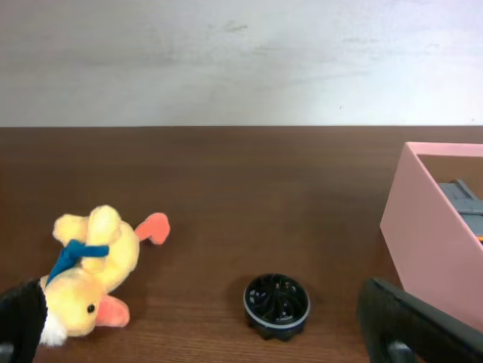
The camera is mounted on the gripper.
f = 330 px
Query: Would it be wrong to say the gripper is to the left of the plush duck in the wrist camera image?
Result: yes
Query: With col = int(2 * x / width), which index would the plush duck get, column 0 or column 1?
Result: column 0
